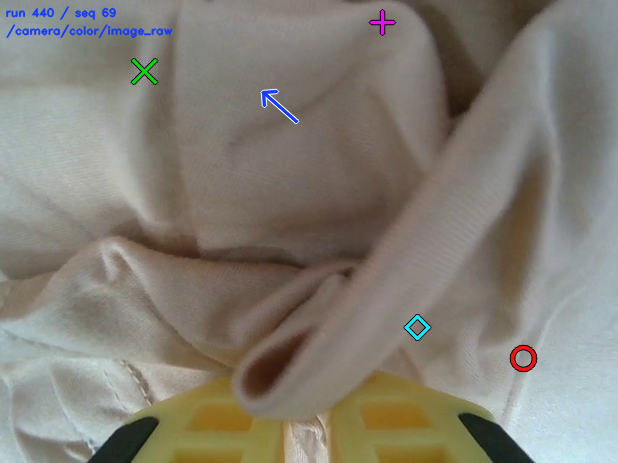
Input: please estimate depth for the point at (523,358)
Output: 0.091 metres
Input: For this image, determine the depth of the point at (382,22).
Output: 0.062 metres
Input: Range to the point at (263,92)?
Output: 0.069 metres
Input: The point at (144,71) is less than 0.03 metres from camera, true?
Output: no
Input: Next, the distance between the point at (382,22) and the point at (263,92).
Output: 0.023 metres
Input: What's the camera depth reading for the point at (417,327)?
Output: 0.086 metres
